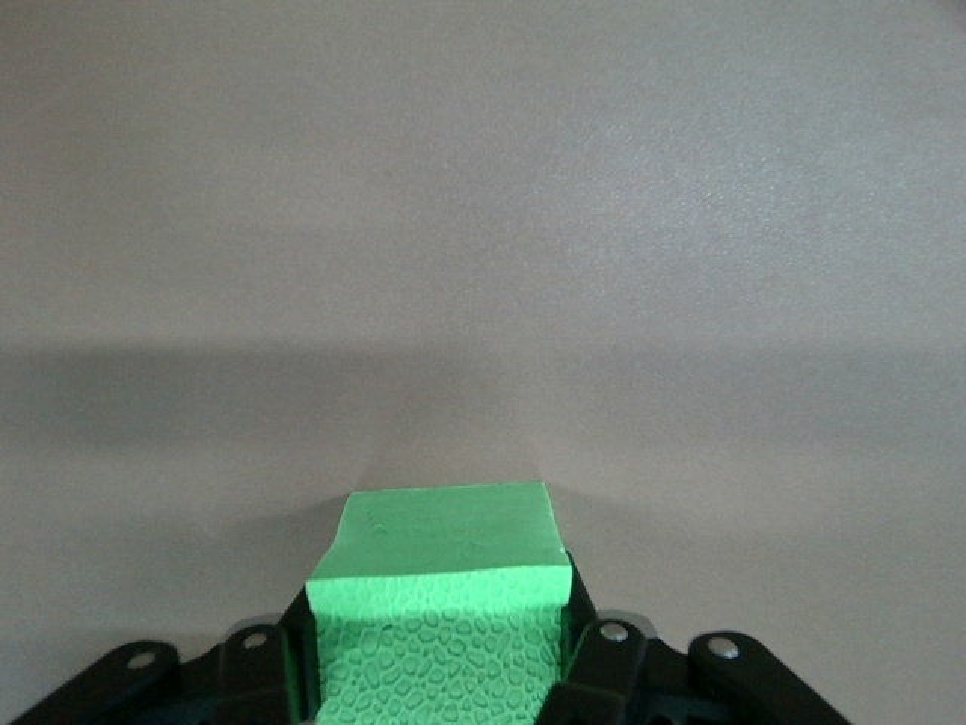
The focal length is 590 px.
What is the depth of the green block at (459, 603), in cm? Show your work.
True size: about 5.5 cm
Edge pixels: (311, 606), (565, 602)
Size in the image = sqrt((565 - 311)^2 + (606 - 602)^2) = 254 px
Distance from the camera = focal length * true size / size in the image = 590 * 5.5 / 254 = 12.8 cm
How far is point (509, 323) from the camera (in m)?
0.177
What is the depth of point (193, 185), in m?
0.169
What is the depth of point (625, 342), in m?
0.178
